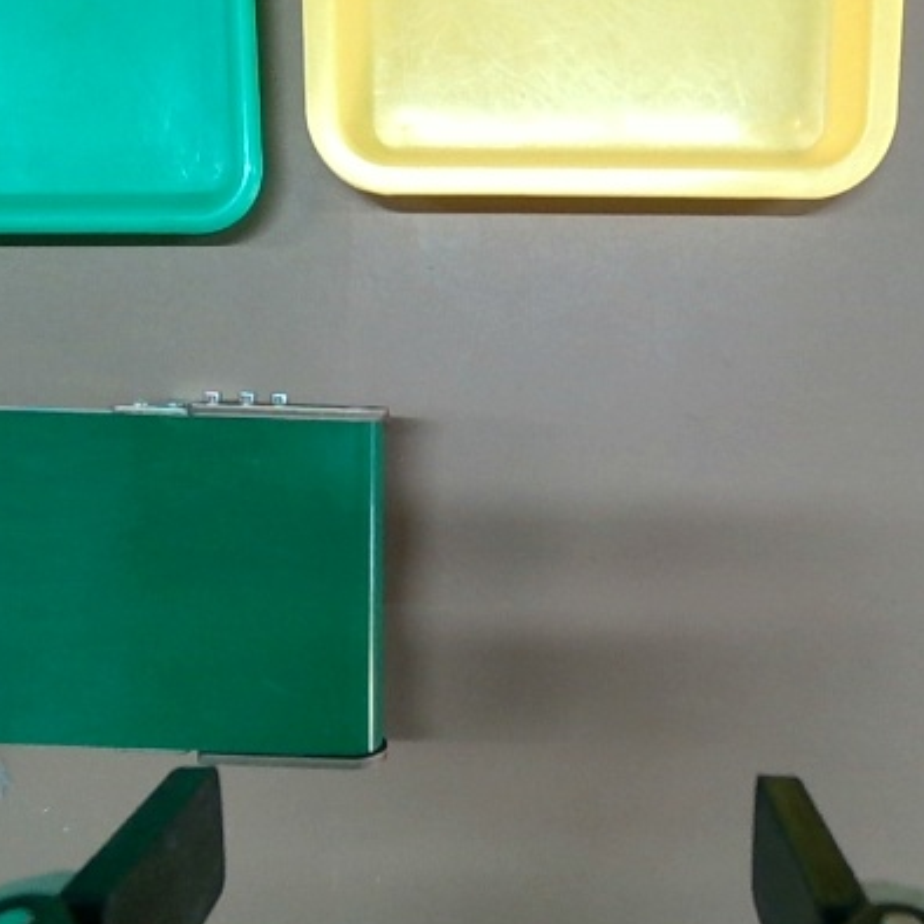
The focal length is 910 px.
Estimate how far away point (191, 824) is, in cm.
13.7
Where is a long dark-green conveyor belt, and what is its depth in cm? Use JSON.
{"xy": [83, 580], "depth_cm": 39.0}
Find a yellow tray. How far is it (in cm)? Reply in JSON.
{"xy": [599, 41], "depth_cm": 42.4}
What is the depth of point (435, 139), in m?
0.430
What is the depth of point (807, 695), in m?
0.469
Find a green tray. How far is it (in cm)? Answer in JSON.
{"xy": [24, 66], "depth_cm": 42.6}
